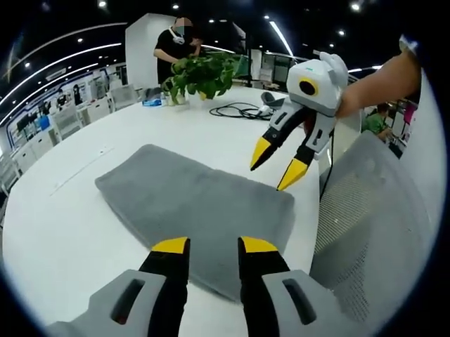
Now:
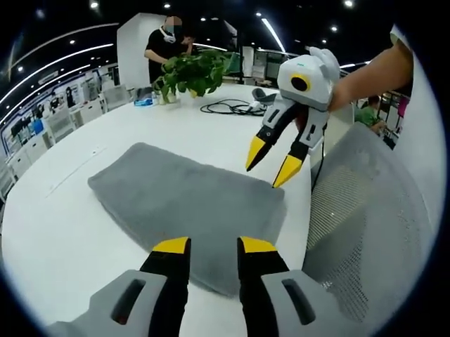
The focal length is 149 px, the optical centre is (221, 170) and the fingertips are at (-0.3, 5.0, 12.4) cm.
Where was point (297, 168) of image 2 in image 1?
[302, 172]
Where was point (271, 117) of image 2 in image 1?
[278, 119]
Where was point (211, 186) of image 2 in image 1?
[220, 191]
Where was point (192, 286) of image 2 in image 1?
[194, 288]
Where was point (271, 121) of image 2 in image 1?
[277, 123]
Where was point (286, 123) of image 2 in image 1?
[293, 126]
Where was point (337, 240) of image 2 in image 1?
[343, 247]
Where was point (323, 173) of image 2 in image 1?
[331, 181]
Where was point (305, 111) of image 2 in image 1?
[313, 116]
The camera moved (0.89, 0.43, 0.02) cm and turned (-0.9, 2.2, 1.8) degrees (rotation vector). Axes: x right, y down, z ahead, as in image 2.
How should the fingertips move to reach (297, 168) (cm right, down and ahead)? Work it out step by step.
Same point in image 1: (302, 172)
Lens distortion: too large to triangulate
Depth by eye ≈ 17.9 cm
Right of the camera ≈ 10.0 cm
Down from the camera ≈ -0.3 cm
From the fingertips = (right, down, depth) − fingertips = (10.0, -0.3, 17.9) − (-0.3, 5.0, 12.4) = (10.3, -5.3, 5.5) cm
Between the fingers? no
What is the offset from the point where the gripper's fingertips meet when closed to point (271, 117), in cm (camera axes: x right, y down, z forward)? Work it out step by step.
Same point in image 1: (278, 119)
Lens distortion: small
Corrected for the turn = (278, 119) rotated by (0.9, -2.2, -1.8) degrees = (270, 115)
Disparity in y = 115 − 117 = -2 px, too small to triangulate
Depth by eye ≈ 21.6 cm
Right of the camera ≈ 7.8 cm
Down from the camera ≈ -8.4 cm
From the fingertips = (right, down, depth) − fingertips = (7.8, -8.4, 21.6) − (-0.3, 5.0, 12.4) = (8.1, -13.4, 9.2) cm
Between the fingers? no
